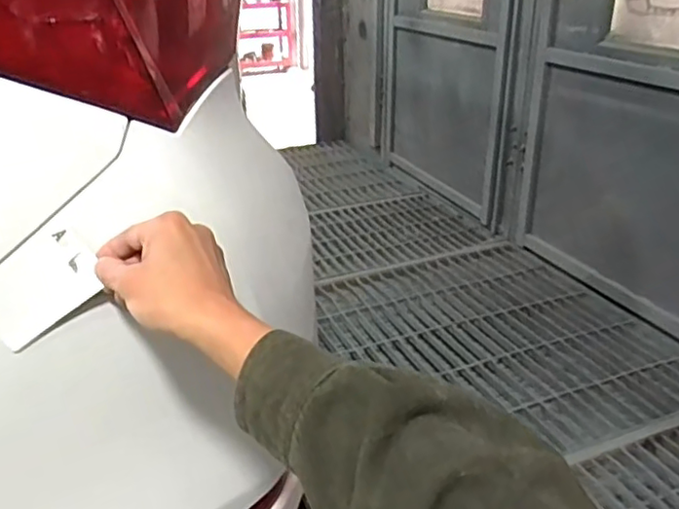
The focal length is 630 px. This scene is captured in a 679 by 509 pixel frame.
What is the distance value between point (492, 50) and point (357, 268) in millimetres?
828

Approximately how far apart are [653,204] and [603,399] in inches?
20.57

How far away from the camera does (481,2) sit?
6.894 feet

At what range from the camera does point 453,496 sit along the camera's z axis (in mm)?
304

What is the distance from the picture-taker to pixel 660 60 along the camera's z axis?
1.55 m

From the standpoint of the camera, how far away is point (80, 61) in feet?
1.47

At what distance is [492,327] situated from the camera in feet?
5.84

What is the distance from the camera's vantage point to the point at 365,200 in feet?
8.44

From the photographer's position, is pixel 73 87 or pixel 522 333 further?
pixel 522 333

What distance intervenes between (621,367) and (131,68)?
4.814 feet

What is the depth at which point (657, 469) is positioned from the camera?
1291mm

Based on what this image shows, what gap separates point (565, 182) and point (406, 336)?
2.238 ft

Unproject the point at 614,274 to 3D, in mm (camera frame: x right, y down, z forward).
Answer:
(797, 59, 1859)

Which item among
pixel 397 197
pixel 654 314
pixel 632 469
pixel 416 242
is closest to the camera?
pixel 632 469

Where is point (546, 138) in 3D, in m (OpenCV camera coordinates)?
(0.632, -0.355, 1.947)

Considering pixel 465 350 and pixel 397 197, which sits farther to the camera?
pixel 397 197

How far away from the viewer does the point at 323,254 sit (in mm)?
2180

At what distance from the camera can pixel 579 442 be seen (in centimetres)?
138.6

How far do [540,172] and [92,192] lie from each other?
1756 mm

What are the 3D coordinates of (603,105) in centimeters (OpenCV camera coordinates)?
(70.5, -39.9, 170.2)

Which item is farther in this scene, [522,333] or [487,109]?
[487,109]

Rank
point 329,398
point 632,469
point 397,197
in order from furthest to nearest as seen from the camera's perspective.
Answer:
1. point 397,197
2. point 632,469
3. point 329,398

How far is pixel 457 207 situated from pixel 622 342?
948 mm
